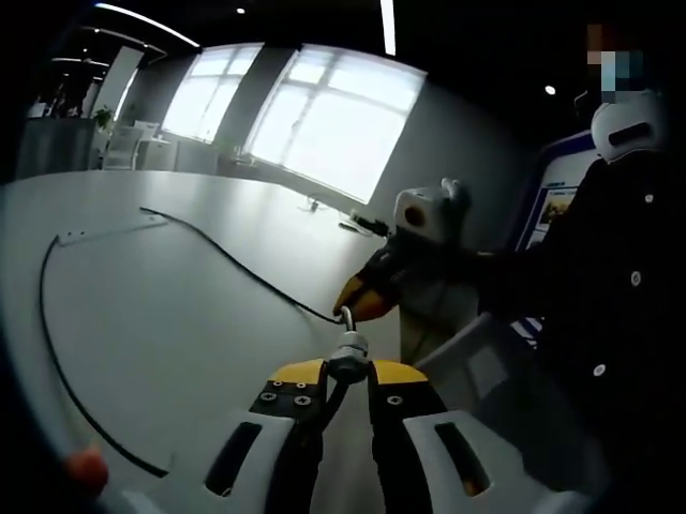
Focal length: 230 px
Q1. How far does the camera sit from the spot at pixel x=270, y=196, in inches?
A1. 50.0in

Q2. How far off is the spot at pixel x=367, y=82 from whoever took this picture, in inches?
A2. 82.2in

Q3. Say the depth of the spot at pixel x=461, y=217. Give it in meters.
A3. 0.227m

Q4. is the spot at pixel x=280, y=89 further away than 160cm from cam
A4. Yep

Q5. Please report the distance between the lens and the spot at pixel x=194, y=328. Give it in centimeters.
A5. 22.4cm

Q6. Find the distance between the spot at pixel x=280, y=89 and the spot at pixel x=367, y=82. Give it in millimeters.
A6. 1169mm

